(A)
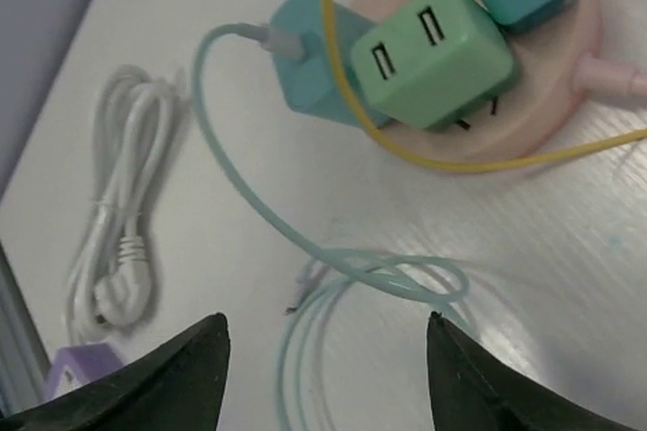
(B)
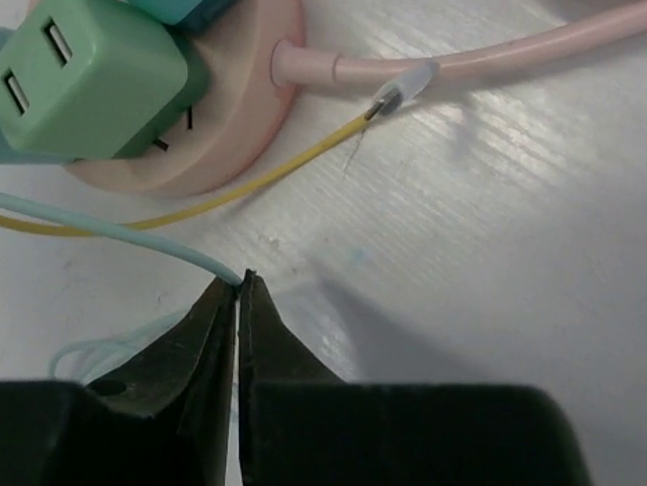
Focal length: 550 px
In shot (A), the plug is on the right.
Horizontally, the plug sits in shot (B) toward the left.
